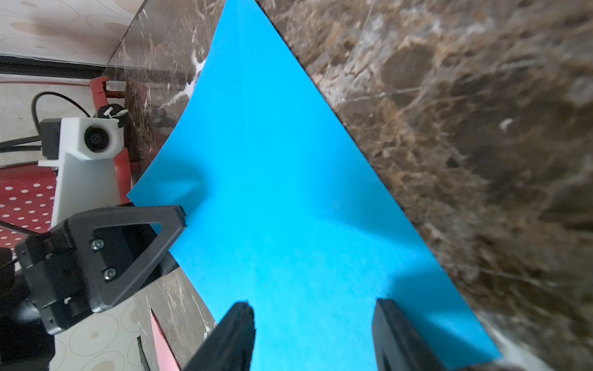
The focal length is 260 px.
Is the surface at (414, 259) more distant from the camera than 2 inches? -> Yes.
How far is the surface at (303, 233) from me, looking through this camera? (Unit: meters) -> It's 0.127 meters away.
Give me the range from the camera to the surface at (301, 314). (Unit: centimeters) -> About 14.0 centimeters from the camera.
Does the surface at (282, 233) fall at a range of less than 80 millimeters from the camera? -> No.
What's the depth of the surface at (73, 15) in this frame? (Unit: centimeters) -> It's roughly 39.4 centimeters from the lens.
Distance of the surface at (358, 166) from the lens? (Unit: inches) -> The depth is 3.8 inches.
